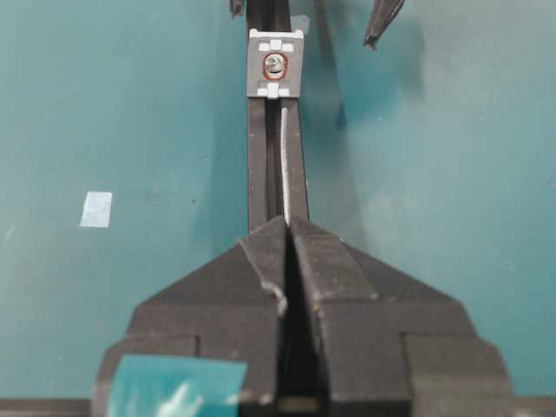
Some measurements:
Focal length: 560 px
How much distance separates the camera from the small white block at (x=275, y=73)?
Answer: roughly 8.1 inches
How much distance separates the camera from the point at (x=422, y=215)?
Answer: roughly 9.1 inches
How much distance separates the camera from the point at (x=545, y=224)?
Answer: roughly 9.1 inches
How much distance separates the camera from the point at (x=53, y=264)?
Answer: roughly 8.2 inches
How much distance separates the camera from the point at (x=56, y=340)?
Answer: roughly 7.5 inches
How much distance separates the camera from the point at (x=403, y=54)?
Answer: roughly 11.7 inches
